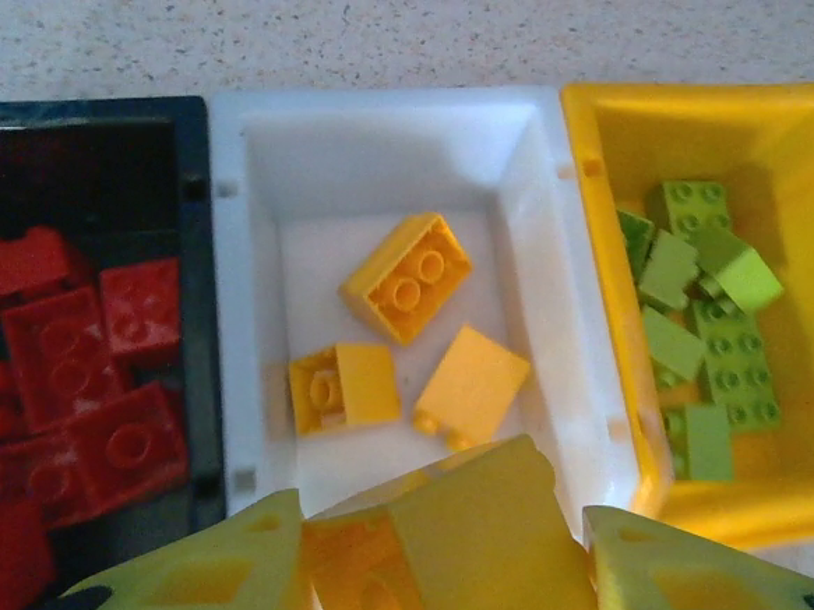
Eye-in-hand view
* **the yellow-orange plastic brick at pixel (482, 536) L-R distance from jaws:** right by 4 millimetres
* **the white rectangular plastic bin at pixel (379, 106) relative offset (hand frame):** left by 27 millimetres, up by 58 millimetres and forward by 132 millimetres
